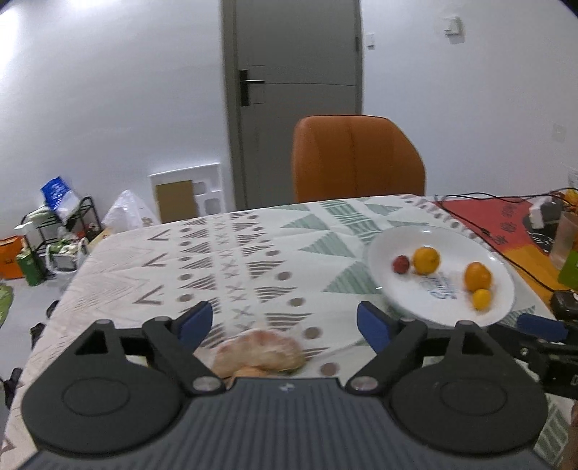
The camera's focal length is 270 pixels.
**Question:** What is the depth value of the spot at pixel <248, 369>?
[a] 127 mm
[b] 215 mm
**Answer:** b

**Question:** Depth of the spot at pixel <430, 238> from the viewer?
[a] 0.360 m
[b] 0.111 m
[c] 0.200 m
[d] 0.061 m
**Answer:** a

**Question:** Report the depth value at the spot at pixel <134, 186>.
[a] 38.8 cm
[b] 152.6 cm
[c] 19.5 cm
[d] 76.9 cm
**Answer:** b

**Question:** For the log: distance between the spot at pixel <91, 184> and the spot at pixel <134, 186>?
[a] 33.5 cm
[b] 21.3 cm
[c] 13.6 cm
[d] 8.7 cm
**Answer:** a

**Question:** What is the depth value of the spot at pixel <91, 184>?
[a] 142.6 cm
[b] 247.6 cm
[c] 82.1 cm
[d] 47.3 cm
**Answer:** a

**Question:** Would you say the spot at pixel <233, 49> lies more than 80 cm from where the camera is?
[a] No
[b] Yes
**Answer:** b

